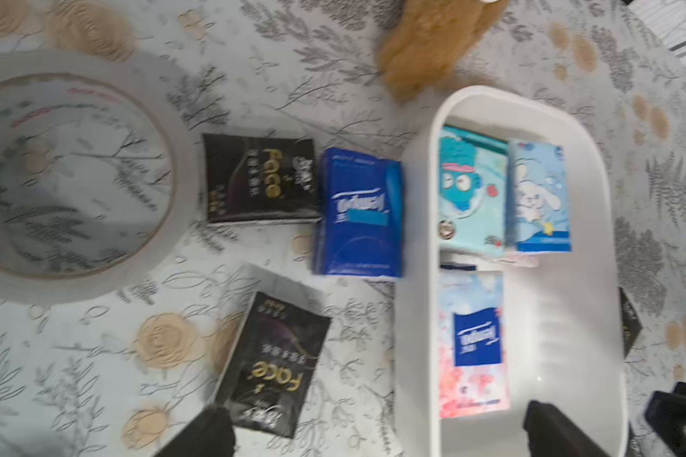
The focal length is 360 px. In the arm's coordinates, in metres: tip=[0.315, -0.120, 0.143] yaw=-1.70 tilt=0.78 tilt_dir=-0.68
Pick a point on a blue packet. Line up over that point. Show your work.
Blue packet: pixel (360, 181)
Where the gripper would land: (276, 353)
Gap right in the picture ≈ 0.045 m
Gap up in the picture ≈ 0.094 m
Picture right, in the arm's axes = (cos(yaw), sin(yaw)) = (cos(-1.70), sin(-1.70)) = (-0.129, -0.992)
Picture up, in the arm's axes = (-sin(yaw), cos(yaw)) = (0.992, -0.129)
Move = gap right * picture right + gap up * picture up = 0.045 * (-0.129, -0.992) + 0.094 * (0.992, -0.129) = (0.087, -0.057) m
Goal = tip + move = (0.315, -0.120) + (0.087, -0.057) = (0.402, -0.177) m
Distance to move = sqrt(0.087^2 + (-0.057)^2) = 0.104 m
Already lined up (within 0.02 m)? 0.104 >= 0.02, so no
